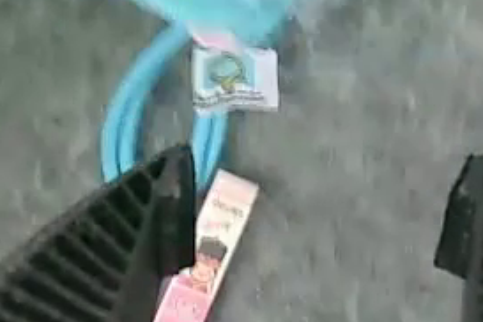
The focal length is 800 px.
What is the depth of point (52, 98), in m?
0.288
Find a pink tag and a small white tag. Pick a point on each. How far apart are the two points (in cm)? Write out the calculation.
Pink tag: pixel (191, 291), depth ≈ 27.5 cm
Small white tag: pixel (227, 78), depth ≈ 29.6 cm
Offset in the image plane ≈ 7.3 cm
Depth offset = 29.6 - 27.5 = 2.1 cm
Straight-line distance = √(offset in the image plane² + depth offset²) = √(7.3² + 2.1²) = 7.6 cm
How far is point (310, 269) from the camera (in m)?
0.296
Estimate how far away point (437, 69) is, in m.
0.312
